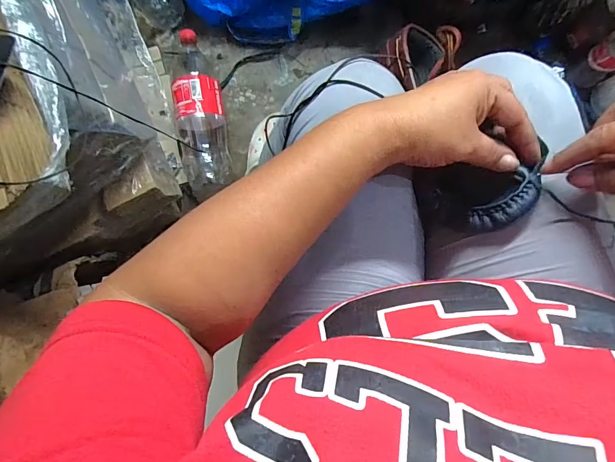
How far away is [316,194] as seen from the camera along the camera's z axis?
9.62 inches

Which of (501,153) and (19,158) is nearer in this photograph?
(501,153)

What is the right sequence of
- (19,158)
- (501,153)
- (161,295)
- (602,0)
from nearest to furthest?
(161,295), (501,153), (19,158), (602,0)

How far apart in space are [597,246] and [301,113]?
10.55 inches

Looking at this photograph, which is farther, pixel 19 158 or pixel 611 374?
pixel 19 158

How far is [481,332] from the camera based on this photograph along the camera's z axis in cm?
20.1

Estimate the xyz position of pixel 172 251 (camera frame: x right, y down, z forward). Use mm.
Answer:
(-78, 12, 221)

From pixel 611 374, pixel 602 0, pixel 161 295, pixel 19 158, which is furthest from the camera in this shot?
pixel 602 0

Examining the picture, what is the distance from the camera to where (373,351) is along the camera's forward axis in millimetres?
166

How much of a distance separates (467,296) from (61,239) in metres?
0.60

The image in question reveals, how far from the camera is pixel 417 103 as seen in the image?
0.852ft

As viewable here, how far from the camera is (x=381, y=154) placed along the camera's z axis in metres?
0.26

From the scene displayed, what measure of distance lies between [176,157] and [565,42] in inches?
29.22

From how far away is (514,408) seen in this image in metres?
0.14

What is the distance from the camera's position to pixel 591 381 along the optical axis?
0.15m

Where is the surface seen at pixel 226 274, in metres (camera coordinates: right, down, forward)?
(-0.048, 0.026, 0.224)

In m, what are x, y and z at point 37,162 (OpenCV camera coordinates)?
(-0.254, -0.064, 0.358)

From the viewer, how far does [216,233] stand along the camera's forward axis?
0.23m

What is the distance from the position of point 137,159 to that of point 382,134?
43.7 cm

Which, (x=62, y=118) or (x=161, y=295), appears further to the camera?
(x=62, y=118)

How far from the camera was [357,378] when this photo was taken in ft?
0.49

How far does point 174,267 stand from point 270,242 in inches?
2.24

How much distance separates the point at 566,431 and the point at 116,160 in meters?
0.57
